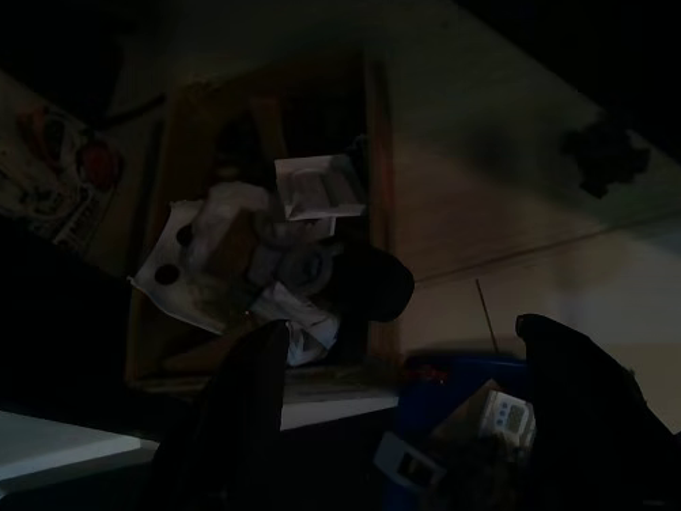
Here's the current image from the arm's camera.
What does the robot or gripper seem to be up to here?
Possibly picking or sorting items; it's unclear
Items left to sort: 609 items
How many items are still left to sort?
There are 609 items left to sort.
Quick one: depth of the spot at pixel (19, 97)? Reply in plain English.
I'd estimate 86.9 cm.
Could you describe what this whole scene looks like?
It is a very dim view looking down at a pale surface with a wooden box full of mixed items, including a white square tray-like piece and some crumpled white material. A blue container with small gadgets sits near the bottom, and dark gripper fingers reach in from the lower edge.
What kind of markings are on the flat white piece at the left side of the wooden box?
Dark round spots
